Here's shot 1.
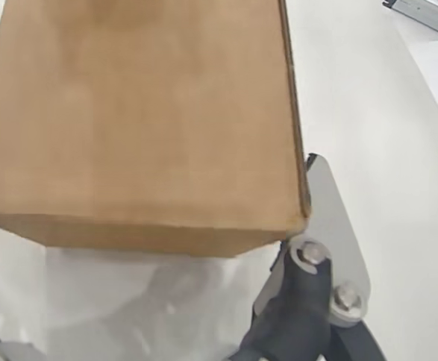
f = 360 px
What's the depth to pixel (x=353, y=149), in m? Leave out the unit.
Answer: 0.197
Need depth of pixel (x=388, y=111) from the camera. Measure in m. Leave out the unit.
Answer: 0.211
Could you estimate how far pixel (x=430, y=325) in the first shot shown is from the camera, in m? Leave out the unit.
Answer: 0.171
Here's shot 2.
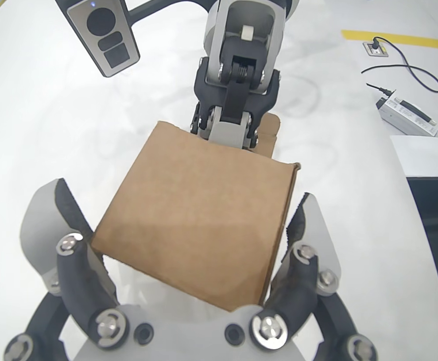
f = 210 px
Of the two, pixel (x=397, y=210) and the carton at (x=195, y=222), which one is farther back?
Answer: pixel (x=397, y=210)
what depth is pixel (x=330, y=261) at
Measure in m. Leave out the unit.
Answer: 0.091
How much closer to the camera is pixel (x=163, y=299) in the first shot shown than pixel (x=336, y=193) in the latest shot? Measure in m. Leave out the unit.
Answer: 0.054
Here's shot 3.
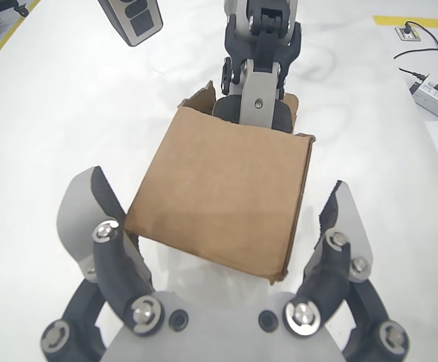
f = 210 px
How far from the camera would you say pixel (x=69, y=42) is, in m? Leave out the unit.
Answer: 0.305
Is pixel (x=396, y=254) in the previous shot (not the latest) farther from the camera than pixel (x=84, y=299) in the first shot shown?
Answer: yes
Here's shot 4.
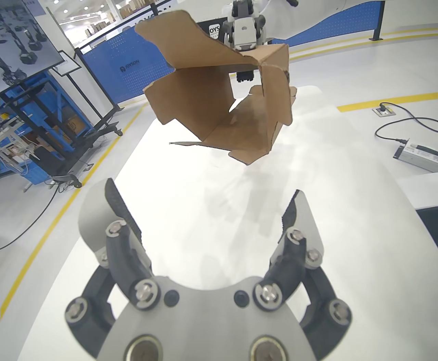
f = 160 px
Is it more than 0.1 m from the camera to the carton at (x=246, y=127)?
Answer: yes
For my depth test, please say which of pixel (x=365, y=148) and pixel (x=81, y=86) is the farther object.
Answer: pixel (x=81, y=86)
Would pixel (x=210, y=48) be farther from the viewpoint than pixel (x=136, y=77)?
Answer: no
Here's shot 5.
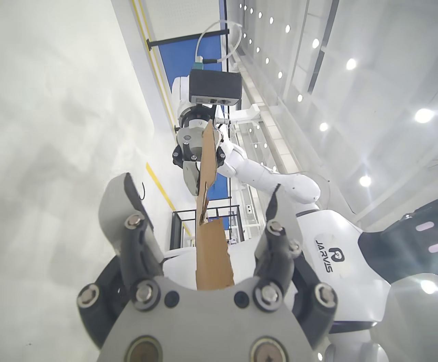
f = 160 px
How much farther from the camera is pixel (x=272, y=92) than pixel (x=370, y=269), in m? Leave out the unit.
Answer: 5.330
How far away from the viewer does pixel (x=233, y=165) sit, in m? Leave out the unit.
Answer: 0.581
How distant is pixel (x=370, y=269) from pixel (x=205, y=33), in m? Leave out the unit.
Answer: 2.926
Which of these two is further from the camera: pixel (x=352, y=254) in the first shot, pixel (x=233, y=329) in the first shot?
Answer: pixel (x=233, y=329) in the first shot
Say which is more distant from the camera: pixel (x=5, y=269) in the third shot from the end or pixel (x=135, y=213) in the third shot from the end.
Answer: pixel (x=5, y=269) in the third shot from the end
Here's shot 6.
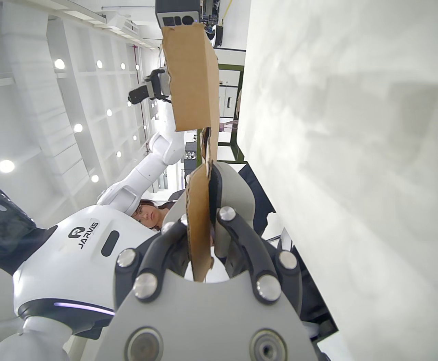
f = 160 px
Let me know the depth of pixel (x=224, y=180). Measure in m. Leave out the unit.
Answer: 0.104
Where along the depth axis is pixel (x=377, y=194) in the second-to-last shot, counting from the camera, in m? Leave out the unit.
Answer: 3.317
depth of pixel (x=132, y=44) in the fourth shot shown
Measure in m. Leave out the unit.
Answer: 2.421
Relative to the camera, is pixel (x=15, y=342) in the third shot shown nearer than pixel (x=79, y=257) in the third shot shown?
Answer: no
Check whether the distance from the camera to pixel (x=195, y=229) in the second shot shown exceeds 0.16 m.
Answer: no
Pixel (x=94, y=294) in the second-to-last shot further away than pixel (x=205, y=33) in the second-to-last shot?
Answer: no
